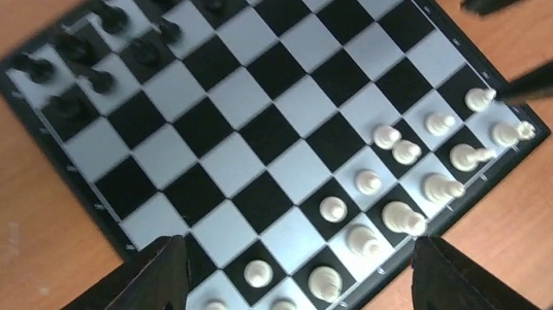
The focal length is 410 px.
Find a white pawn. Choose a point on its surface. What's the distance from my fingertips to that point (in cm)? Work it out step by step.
Where the fingertips would meet: at (300, 260), depth ~ 9.5 cm
White pawn: at (387, 136), depth ~ 26.9 cm
Ahead = object depth - fingertip depth = 26.9 - 9.5 = 17.4 cm
Right of the fingertips ~ 5.9 cm
Down from the fingertips ~ -2.0 cm
Straight-line distance = sqrt(ahead**2 + right**2 + down**2) = sqrt(17.4**2 + 5.9**2 + (-2.0)**2) = 18.5 cm
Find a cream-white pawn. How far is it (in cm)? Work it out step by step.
Position in the image: (400, 218)
Opposite edges: (381, 213), (426, 222)
Size in pixels = sqrt((426 - 381)**2 + (222 - 213)**2) = 46 px
Actual size ~ 2.8 cm
Depth = focal length * actual size / size in pixels = 410 * 2.8 / 46 = 25.0 cm
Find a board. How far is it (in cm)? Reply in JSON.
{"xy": [235, 117], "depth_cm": 27.4}
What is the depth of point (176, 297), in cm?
9.4
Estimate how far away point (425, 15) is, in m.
0.292
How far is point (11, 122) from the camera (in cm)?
28.2
